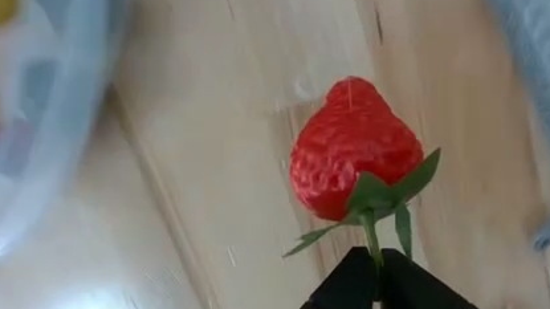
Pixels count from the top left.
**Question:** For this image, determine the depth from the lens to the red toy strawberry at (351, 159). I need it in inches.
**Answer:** It's 3.5 in away.

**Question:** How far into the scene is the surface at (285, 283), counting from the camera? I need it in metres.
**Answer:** Its depth is about 0.172 m.

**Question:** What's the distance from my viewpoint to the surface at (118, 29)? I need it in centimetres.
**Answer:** It's about 16.9 cm away.

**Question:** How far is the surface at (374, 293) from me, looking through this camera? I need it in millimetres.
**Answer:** It's about 81 mm away.

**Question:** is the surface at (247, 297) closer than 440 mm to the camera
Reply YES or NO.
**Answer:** YES

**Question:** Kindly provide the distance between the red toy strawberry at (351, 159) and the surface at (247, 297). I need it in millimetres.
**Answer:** Looks like 112 mm.

